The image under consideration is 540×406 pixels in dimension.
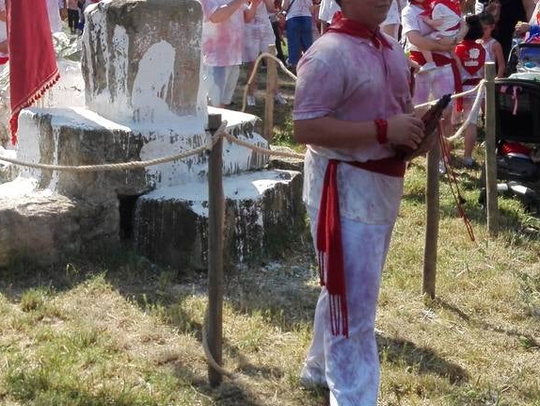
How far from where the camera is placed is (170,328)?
5161 millimetres

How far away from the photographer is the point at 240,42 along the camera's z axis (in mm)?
10058

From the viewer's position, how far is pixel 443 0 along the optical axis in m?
8.48

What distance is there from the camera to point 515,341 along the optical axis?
5.23 metres

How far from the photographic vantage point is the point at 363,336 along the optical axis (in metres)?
3.96

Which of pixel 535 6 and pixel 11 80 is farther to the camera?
pixel 535 6

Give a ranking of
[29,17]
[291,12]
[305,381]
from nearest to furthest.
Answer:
1. [305,381]
2. [29,17]
3. [291,12]

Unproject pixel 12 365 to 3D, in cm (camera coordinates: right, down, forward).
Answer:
(-119, 75, 463)

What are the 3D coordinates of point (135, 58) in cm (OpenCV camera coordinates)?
(-87, -94, 646)

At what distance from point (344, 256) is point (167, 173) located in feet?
8.91

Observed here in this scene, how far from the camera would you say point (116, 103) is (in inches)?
260

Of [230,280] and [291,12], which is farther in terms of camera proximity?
[291,12]

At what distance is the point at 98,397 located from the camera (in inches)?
170

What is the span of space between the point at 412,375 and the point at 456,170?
446 cm

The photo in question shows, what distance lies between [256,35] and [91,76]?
554cm

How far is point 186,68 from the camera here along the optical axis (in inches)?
261

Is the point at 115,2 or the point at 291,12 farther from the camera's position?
the point at 291,12

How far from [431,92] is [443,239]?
84.6 inches

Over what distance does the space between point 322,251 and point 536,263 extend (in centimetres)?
293

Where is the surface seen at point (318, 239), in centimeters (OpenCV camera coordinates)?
(18, 14, 394)

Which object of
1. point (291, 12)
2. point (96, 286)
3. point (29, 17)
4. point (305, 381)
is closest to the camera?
point (305, 381)

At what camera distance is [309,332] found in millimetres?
5171

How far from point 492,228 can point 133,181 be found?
242cm
